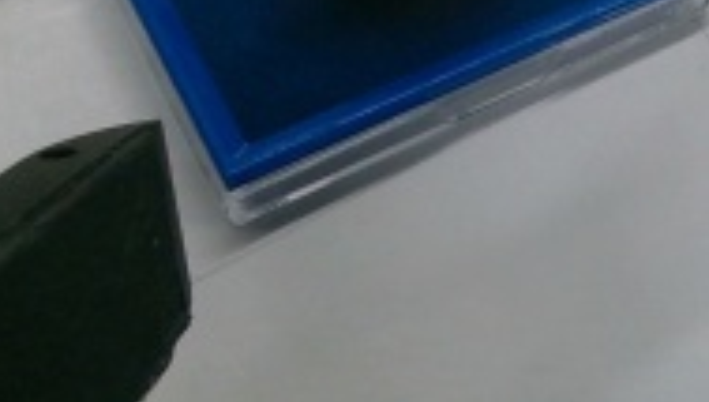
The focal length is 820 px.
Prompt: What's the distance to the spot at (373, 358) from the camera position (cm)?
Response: 17.6 cm

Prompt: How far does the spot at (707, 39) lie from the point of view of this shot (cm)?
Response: 20.4 cm

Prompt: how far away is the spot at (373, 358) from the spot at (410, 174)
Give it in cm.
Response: 4.5 cm

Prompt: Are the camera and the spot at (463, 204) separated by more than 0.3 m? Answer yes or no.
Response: no

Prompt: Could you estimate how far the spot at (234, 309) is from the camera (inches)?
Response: 7.2 in

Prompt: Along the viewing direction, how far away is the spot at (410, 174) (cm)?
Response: 19.4 cm

